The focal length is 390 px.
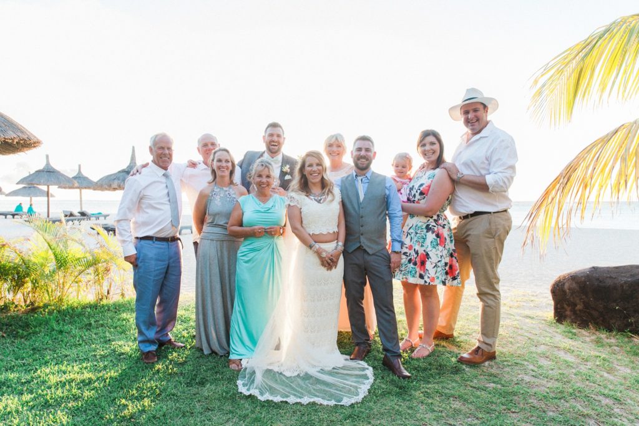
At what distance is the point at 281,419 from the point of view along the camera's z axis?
3.27m

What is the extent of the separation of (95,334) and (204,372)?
2.30 metres

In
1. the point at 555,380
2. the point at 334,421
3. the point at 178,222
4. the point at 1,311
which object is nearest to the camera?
the point at 334,421

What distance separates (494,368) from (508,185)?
6.66ft

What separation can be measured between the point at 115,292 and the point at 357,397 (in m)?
5.87

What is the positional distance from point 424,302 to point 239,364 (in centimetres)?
224

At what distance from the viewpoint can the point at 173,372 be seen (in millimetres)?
4145

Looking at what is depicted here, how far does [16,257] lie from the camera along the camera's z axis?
621 cm

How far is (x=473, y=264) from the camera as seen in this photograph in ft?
14.9

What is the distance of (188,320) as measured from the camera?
6.05 m

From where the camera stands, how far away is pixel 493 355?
4.51 meters

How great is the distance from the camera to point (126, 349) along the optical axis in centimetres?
481

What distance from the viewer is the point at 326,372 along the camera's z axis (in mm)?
4062

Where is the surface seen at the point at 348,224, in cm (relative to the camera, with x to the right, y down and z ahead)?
(32, 13, 430)

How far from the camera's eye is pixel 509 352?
4812mm

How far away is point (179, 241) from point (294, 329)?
1891 millimetres

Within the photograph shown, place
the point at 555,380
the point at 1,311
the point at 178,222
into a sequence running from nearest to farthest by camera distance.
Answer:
the point at 555,380, the point at 178,222, the point at 1,311

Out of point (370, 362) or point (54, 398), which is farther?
point (370, 362)

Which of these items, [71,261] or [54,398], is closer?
[54,398]

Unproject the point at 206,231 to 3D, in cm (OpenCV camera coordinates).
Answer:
(-134, 22, 461)

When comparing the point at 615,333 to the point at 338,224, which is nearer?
the point at 338,224

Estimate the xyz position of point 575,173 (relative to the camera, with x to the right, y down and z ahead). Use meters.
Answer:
(2.79, -0.43, 4.25)

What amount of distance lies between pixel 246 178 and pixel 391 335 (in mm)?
2775
